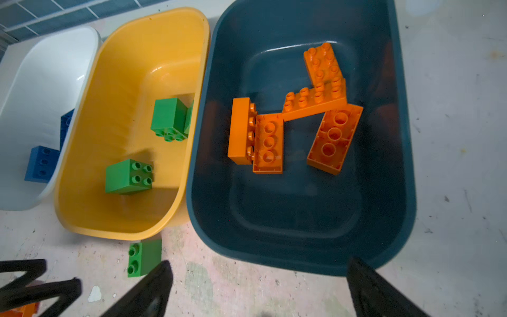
Question: If the gripper moved sideways into the small four-stud blue brick at (46, 155), which side of the gripper, right or left, would trail behind the contact, as the camera sees it?
Answer: right

Question: Suppose the small four-stud blue brick at (46, 155) is pushed on its left side, camera view. Does it slide toward the orange brick at (340, 120)?
Answer: yes

Question: Suppose the green brick at (129, 176) and the orange brick at (340, 120) switched positions. On which side of the orange brick at (340, 120) would the green brick at (129, 176) then be, left or right?
Answer: right

Question: Taking image rows numbered from the top, is the row of the green brick at (129, 176) minus the row of the orange brick at (340, 120) negative or positive?
Answer: positive

